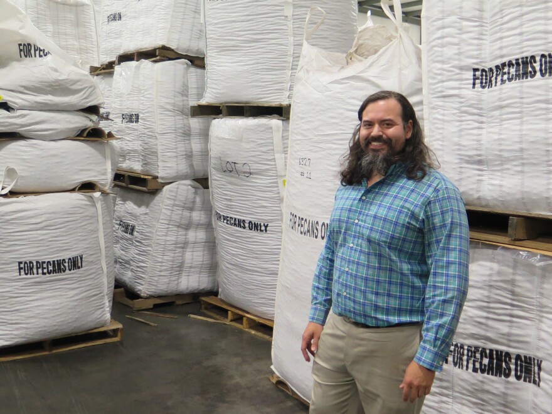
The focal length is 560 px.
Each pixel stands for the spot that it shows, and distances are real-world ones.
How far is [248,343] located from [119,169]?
2.51 metres

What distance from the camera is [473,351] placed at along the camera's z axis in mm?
2434

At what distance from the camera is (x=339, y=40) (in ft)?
14.4

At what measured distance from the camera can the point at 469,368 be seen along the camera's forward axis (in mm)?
2443

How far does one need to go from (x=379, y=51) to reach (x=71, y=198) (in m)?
2.61

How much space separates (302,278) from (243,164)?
5.02 ft

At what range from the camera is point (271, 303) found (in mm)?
4602

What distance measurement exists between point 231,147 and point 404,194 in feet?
9.32

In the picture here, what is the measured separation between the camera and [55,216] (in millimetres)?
4137

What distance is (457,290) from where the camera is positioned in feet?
6.04

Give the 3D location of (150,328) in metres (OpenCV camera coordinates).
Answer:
(-1.11, 1.07, 4.91)

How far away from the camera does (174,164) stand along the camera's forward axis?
5.35 meters

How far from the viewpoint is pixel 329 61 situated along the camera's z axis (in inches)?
136

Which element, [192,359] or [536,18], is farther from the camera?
[192,359]

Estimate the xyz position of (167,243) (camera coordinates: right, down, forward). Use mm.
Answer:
(-1051, 354, 5371)

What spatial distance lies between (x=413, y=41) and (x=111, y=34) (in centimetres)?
422

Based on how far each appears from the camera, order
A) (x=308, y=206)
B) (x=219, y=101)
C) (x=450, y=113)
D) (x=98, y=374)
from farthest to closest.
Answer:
1. (x=219, y=101)
2. (x=98, y=374)
3. (x=308, y=206)
4. (x=450, y=113)

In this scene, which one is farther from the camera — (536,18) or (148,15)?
(148,15)

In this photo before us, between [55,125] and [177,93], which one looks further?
[177,93]

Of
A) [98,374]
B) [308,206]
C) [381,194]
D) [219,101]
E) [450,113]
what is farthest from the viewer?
[219,101]

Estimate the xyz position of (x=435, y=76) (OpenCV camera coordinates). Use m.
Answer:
(0.73, -0.60, 2.54)

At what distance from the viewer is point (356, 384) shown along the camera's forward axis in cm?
214

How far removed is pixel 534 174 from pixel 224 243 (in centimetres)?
316
